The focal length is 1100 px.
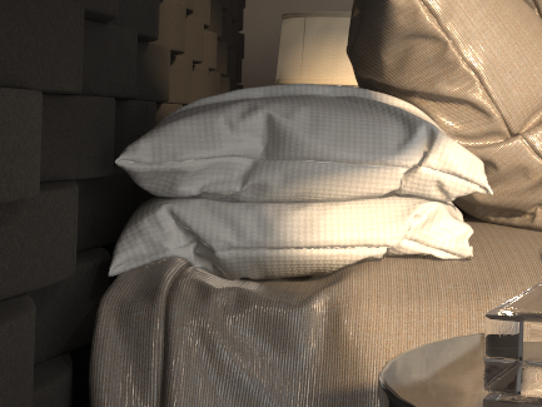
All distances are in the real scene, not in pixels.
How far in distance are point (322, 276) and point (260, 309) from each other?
19 cm

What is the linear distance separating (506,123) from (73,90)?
0.65 meters

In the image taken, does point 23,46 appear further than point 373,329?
No

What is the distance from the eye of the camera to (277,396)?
1.26 meters

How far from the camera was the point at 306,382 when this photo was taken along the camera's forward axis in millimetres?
1269

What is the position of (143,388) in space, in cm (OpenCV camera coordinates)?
(-13, 19, 125)

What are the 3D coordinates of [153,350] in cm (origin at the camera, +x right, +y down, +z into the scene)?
(-12, 15, 126)

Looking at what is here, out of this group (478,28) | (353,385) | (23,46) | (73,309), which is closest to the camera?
(23,46)

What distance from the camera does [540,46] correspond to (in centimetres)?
161

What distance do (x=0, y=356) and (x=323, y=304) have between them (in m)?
0.39

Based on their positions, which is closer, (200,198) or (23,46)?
(23,46)

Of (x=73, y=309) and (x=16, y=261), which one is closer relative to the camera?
(x=16, y=261)

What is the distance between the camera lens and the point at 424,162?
140cm

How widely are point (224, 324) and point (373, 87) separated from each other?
0.63 m

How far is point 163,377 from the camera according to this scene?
49.3 inches

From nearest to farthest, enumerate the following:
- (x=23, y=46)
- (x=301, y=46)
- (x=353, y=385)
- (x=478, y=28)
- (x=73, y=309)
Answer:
1. (x=23, y=46)
2. (x=353, y=385)
3. (x=73, y=309)
4. (x=478, y=28)
5. (x=301, y=46)

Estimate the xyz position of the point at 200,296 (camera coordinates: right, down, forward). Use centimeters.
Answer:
(-7, 10, 130)

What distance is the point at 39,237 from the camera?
1.18 metres

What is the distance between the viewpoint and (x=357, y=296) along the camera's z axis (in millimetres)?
1298

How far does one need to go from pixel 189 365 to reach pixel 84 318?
21 centimetres

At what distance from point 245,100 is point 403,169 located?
0.22m

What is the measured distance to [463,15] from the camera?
1.56m

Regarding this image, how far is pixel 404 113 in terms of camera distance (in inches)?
57.1
